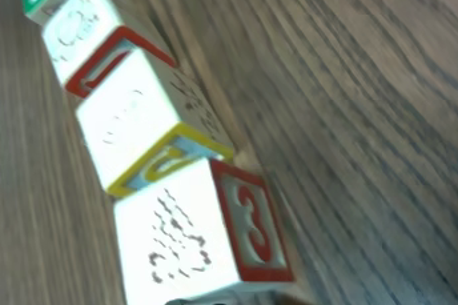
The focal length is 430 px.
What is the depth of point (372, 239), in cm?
10.4
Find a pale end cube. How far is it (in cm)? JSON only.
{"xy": [199, 228], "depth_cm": 9.5}
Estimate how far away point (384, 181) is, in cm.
10.5
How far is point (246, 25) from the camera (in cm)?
14.1
